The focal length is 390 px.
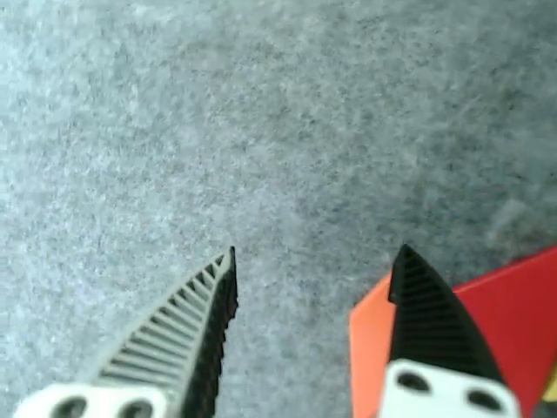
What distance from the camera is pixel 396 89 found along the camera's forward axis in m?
0.16

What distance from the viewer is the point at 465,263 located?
15.6 cm

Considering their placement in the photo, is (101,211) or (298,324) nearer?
(298,324)

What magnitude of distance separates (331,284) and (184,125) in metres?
0.10

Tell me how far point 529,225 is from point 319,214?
8.0cm

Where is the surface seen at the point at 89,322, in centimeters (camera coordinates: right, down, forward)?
(-9.3, 5.5, 19.5)

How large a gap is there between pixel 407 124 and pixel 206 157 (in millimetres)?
89

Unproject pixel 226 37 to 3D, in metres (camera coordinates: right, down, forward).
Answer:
(-0.023, -0.079, 0.181)

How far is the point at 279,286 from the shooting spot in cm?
17.3

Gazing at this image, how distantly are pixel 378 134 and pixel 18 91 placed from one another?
0.19 meters

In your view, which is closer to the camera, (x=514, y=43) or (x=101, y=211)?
(x=514, y=43)

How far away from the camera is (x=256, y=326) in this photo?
0.575ft

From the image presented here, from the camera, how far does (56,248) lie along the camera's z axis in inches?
7.88

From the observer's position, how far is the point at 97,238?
195mm

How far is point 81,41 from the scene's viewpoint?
0.655 feet

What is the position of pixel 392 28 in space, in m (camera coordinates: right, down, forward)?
(0.048, -0.075, 0.163)

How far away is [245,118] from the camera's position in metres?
0.18

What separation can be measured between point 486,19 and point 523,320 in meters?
0.12

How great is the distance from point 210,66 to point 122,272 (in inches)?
4.19

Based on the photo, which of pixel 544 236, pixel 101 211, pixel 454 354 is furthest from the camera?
pixel 101 211

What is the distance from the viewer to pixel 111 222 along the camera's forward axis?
193 mm

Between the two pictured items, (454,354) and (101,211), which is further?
(101,211)

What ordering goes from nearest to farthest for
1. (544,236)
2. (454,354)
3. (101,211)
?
(454,354) < (544,236) < (101,211)
